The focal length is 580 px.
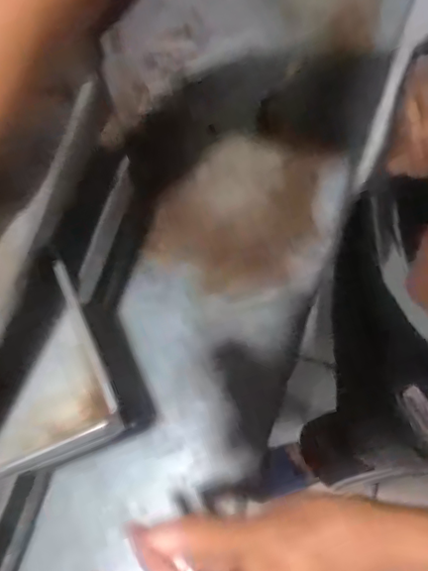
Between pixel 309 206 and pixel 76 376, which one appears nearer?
pixel 76 376

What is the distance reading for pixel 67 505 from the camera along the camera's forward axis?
0.580 meters

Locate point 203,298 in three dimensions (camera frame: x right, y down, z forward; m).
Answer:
(-0.013, 0.021, 0.676)

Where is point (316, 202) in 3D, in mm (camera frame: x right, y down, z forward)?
(117, -88, 711)

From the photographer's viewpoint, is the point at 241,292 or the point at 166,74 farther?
the point at 166,74

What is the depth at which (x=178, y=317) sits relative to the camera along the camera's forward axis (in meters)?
0.668

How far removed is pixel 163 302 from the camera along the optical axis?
2.204 feet

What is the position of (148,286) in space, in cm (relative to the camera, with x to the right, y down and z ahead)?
(-7.7, 0.7, 67.6)

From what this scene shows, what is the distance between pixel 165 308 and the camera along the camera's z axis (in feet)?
2.197

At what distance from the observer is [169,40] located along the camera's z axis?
79.8 cm

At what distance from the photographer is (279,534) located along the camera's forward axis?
0.274 metres

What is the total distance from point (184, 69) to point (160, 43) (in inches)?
1.65

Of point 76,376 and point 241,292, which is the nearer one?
point 76,376

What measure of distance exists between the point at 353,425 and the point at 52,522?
0.366 meters

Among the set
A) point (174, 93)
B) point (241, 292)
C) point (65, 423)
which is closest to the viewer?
point (65, 423)

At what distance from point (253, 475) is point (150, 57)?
0.529 metres

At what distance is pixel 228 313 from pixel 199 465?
17.7 centimetres

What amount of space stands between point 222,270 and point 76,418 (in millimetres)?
302

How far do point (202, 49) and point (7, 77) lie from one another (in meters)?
0.515

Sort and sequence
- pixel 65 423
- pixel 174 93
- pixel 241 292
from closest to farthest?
pixel 65 423 < pixel 241 292 < pixel 174 93

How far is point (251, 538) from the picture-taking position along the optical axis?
271 millimetres

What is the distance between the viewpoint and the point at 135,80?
30.65 inches

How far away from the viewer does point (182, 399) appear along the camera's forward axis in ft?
2.078
